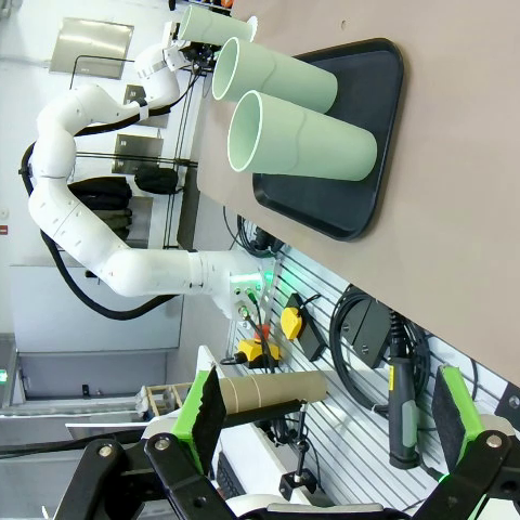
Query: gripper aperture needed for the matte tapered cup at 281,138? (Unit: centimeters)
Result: Approx. 7.2 cm.
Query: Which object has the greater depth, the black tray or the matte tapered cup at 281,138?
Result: The black tray.
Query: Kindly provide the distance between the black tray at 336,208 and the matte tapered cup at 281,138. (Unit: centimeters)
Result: Approx. 17.1 cm.
